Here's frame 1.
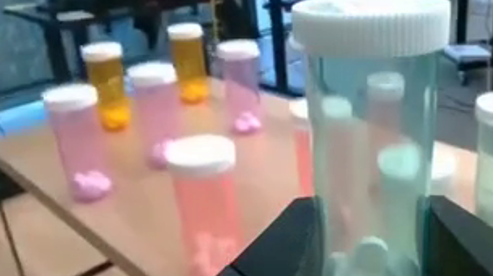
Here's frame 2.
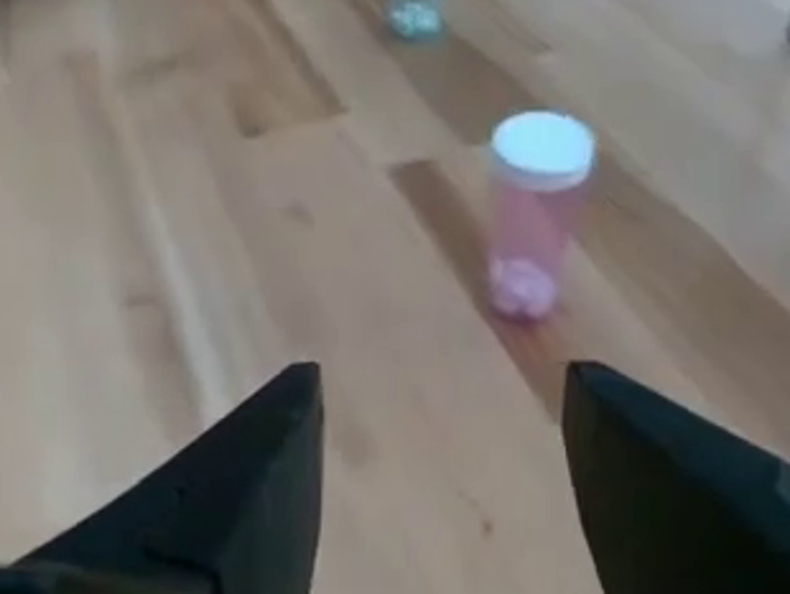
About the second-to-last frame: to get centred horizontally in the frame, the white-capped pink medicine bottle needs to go right.
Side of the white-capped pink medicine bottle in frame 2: right.
